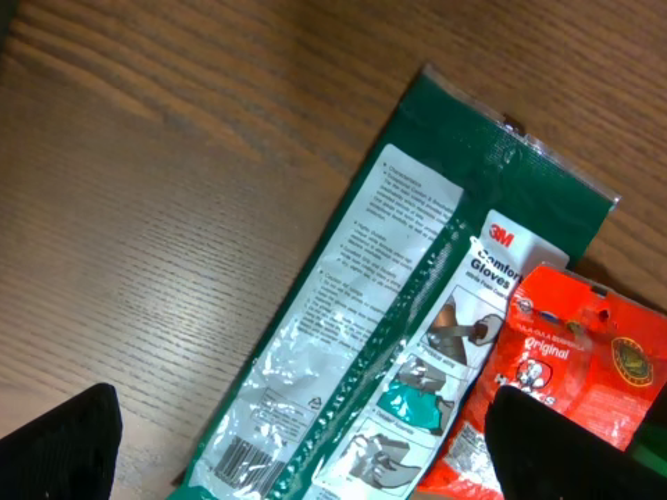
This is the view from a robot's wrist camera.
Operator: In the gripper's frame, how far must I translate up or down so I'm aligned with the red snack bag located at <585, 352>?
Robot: Move 8.9 centimeters down.
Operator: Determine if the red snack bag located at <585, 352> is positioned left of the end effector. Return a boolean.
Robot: false
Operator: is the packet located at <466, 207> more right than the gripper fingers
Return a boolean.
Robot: true
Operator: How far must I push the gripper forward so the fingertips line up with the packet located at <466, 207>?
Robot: 16.5 centimeters more.
